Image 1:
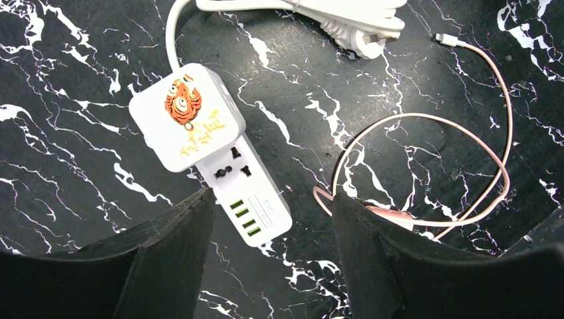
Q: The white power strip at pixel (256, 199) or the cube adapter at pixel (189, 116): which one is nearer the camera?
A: cube adapter
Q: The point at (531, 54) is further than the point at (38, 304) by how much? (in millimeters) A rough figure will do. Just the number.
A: 232
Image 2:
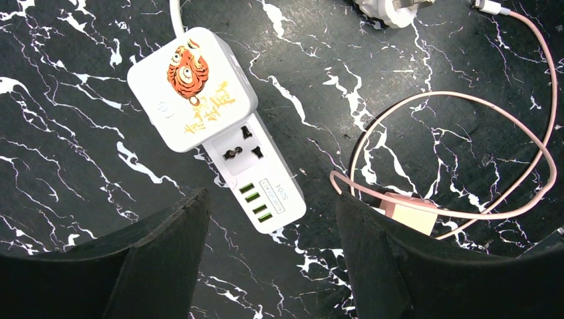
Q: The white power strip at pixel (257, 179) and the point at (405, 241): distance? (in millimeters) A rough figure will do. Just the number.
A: 167
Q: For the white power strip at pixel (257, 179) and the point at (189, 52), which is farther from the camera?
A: white power strip at pixel (257, 179)
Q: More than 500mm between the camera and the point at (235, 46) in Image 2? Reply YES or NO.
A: NO.
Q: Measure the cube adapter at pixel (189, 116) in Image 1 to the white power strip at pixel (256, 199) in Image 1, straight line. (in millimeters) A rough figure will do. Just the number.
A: 107
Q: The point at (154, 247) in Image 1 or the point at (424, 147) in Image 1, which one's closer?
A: point at (154, 247) in Image 1
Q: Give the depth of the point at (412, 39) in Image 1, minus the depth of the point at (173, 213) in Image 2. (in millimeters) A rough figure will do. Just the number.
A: 161
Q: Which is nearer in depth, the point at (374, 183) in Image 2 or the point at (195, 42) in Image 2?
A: point at (195, 42) in Image 2
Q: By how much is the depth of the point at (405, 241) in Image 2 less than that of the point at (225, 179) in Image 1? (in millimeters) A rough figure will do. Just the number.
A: 174
